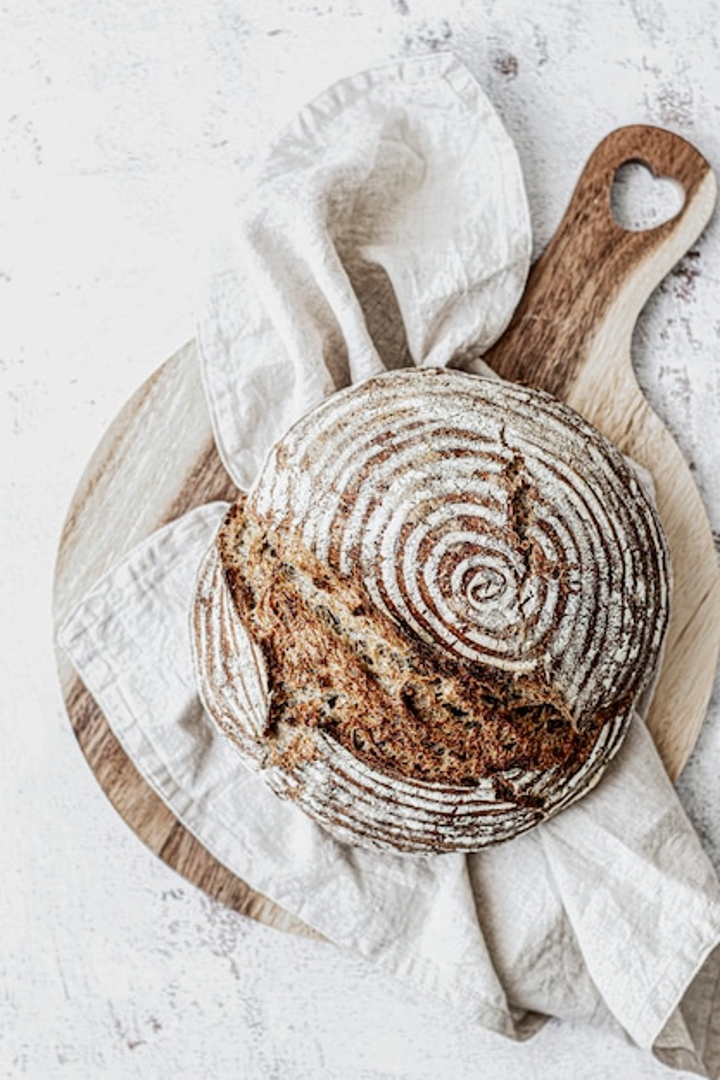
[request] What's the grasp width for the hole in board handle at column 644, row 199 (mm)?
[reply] 36
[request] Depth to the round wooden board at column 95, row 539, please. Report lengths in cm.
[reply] 91.6
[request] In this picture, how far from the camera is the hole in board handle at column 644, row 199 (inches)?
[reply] 36.7
